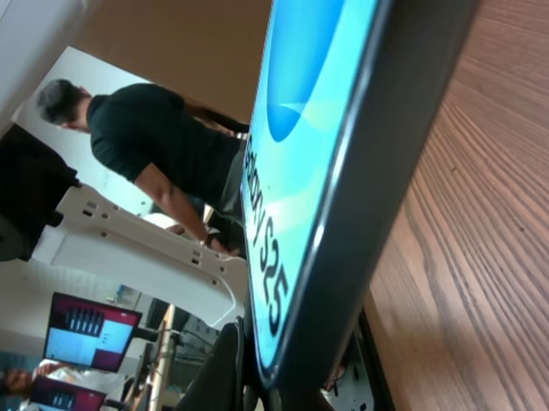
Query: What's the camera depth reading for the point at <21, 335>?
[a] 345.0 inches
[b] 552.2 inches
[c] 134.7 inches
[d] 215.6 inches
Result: c
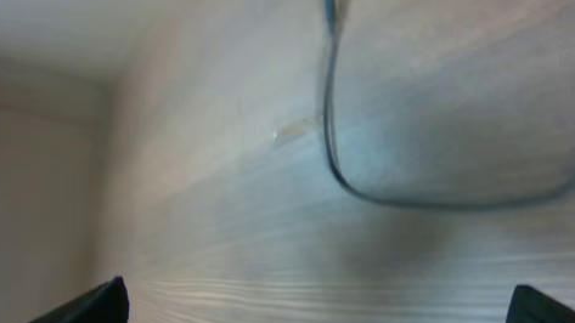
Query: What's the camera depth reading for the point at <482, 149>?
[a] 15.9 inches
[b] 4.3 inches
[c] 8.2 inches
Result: c
